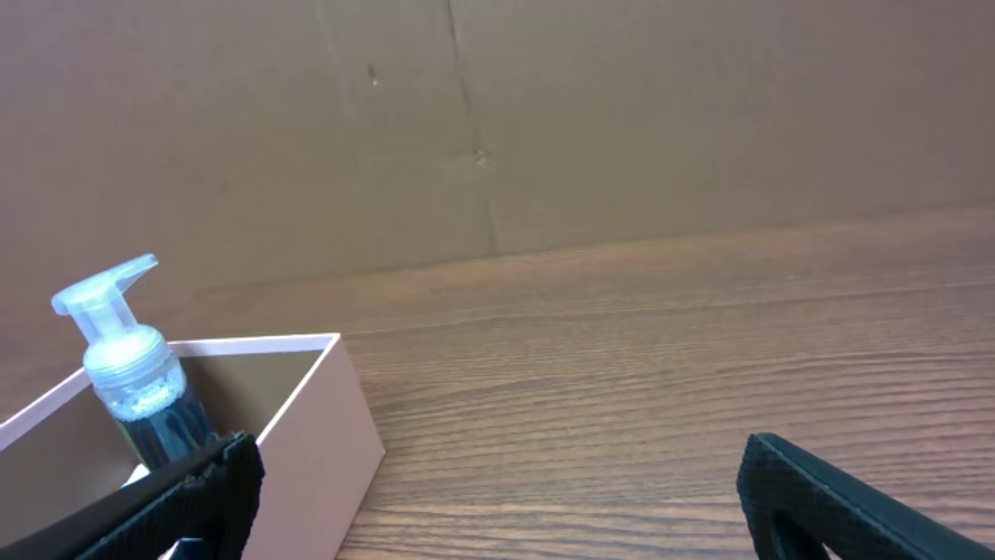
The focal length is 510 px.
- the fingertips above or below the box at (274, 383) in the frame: below
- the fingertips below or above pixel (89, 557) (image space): above
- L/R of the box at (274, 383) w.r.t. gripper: left
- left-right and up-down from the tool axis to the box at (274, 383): left: 153 mm, then down: 140 mm
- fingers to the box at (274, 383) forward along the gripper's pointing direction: 214 mm
